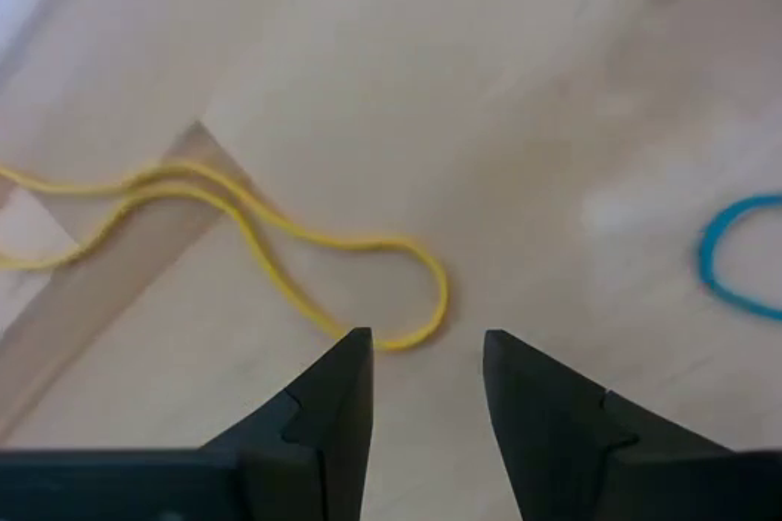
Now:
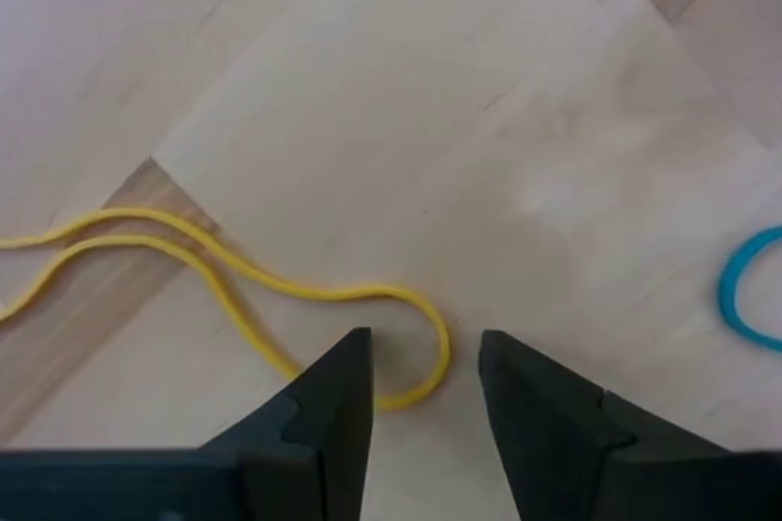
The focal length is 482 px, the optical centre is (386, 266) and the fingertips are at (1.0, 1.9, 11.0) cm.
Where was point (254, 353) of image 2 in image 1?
[279, 294]
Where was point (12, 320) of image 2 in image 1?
[84, 256]
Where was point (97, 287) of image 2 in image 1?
[151, 231]
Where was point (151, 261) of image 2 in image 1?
[197, 208]
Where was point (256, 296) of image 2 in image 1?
[282, 243]
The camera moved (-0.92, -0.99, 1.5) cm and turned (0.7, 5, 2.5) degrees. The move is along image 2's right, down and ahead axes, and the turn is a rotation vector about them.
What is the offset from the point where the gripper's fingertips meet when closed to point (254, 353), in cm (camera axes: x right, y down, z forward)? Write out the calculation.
Match in image 1: (279, 294)
Lens distortion: small
With the camera's turn undone = (279, 294) rotated by (-0.7, -5, -2.5) degrees = (235, 306)
Disparity in y = 306 - 353 = -47 px
Pixels from centre = 306 - 266 = 40 px
Depth = (focal length * move down - pixels from centre * move ahead) / disparity = (482 * (-0.99) - 40 * 1.5) / (-47) = (-477.18 - 60) / (-47) = -537.18 / (-47) = 11.4 cm
Right of the camera = (x - centre x) * depth / focal length = (254 - 386) * 11.4 / 482 = -3.1 cm
Down from the camera = (y - centre y) * depth / focal length = (353 - 266) * 11.4 / 482 = 2.1 cm
Offset = (right, down, depth) - fingertips = (-3.1, 2.1, 11.4) - (1.0, 1.9, 11.0) = (-4.1, 0.2, 0.4) cm
Between the fingers? maybe
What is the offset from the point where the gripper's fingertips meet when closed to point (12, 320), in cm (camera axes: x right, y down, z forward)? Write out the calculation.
Match in image 1: (84, 256)
Lens distortion: small
With the camera's turn undone = (84, 256) rotated by (-0.7, -5, -2.5) degrees = (22, 276)
Disparity in y = 276 - 320 = -44 px
Pixels from centre = 276 - 266 = 10 px
Depth = (focal length * move down - pixels from centre * move ahead) / disparity = (482 * (-0.99) - 10 * 1.5) / (-44) = (-477.18 - 15) / (-44) = -492.18 / (-44) = 11.2 cm
Right of the camera = (x - centre x) * depth / focal length = (12 - 386) * 11.2 / 482 = -8.7 cm
Down from the camera = (y - centre y) * depth / focal length = (320 - 266) * 11.2 / 482 = 1.3 cm
Offset = (right, down, depth) - fingertips = (-8.7, 1.3, 11.2) - (1.0, 1.9, 11.0) = (-9.7, -0.6, 0.2) cm
Between the fingers? no
